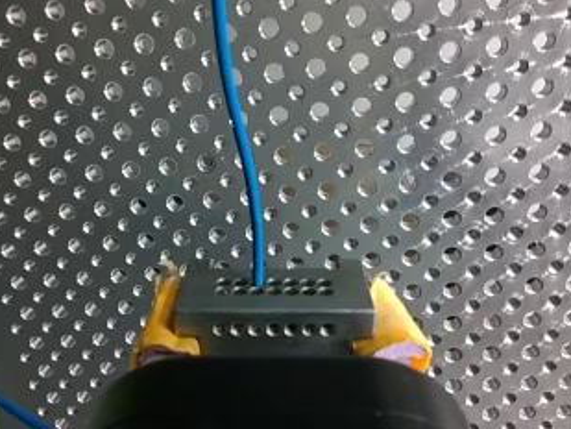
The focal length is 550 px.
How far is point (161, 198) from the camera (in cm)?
29.3
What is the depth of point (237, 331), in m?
0.118
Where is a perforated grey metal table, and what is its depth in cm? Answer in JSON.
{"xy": [518, 171], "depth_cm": 26.7}
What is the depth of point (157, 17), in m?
0.261
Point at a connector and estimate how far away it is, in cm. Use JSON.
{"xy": [278, 320], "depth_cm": 11.6}
